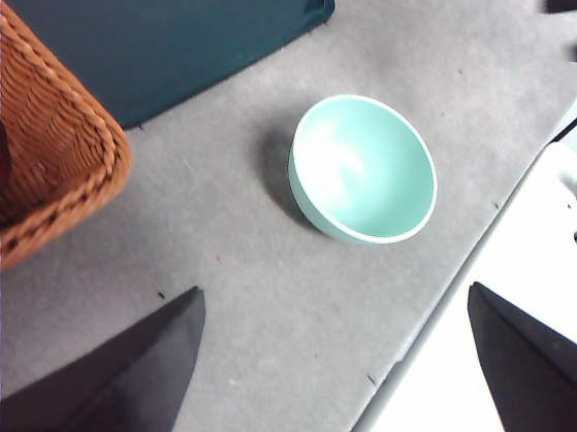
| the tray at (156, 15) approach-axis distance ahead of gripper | 29.8 centimetres |
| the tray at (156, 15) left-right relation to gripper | Left |
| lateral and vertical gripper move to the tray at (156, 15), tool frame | Left: 14.7 centimetres / up: 6.6 centimetres |
